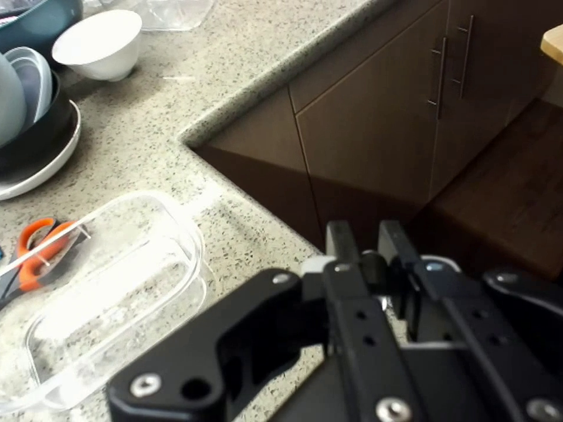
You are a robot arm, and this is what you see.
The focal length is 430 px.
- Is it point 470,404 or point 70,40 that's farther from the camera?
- Point 70,40 sits farther back.
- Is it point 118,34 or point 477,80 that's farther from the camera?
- Point 477,80 sits farther back.
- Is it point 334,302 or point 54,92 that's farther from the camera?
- Point 54,92 sits farther back.
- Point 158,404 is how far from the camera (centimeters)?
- Somewhere near 7.9 cm.
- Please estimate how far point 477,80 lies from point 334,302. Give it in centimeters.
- About 105.9 cm, straight-line.
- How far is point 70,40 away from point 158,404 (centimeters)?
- Somewhere around 62.7 cm.
